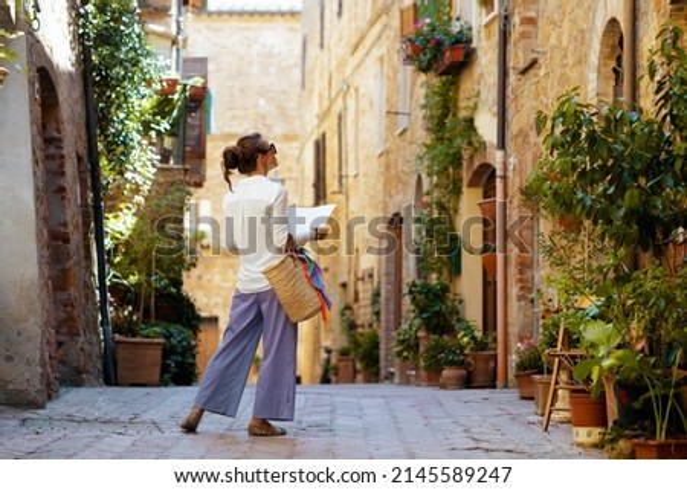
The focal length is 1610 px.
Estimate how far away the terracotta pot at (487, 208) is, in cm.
1471.1
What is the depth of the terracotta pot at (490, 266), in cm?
1483.6
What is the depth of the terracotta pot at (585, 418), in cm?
768.4
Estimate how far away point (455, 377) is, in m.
14.75
